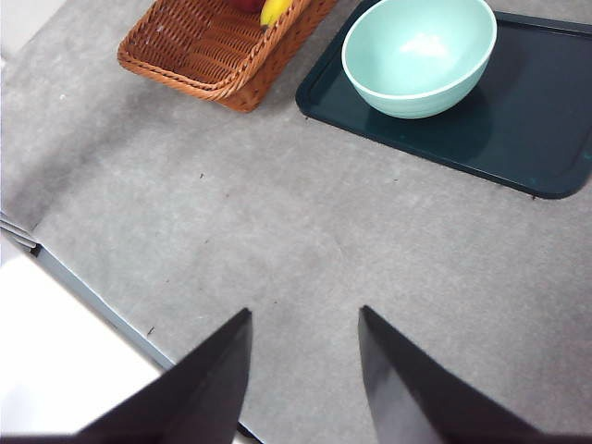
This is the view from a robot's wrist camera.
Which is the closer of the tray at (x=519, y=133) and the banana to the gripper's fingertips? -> The tray
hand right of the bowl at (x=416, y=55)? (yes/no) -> No
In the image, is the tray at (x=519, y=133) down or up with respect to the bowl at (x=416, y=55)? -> Down
